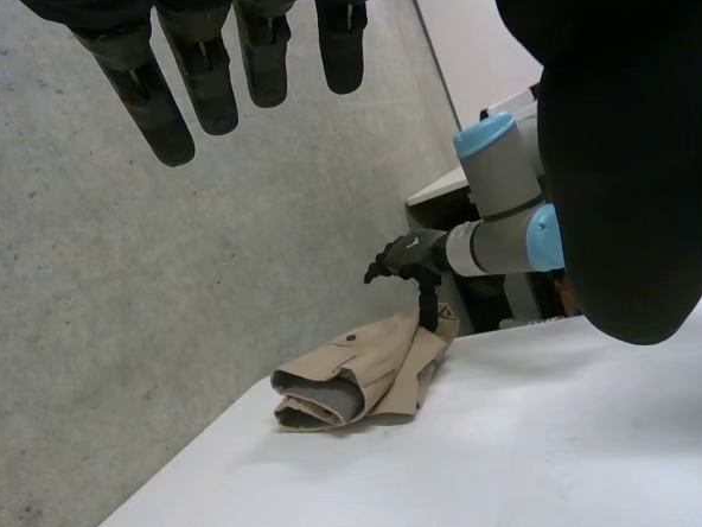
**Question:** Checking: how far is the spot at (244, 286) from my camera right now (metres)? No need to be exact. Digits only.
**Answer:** 0.96

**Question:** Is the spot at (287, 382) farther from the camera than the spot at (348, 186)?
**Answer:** nope

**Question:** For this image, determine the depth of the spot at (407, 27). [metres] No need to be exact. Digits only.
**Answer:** 2.28

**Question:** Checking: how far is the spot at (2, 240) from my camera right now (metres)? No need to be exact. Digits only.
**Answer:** 0.62

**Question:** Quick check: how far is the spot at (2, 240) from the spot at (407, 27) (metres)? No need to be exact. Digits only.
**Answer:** 2.14

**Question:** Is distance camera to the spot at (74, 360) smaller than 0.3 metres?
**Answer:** nope

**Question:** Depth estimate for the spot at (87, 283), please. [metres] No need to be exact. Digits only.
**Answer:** 0.69

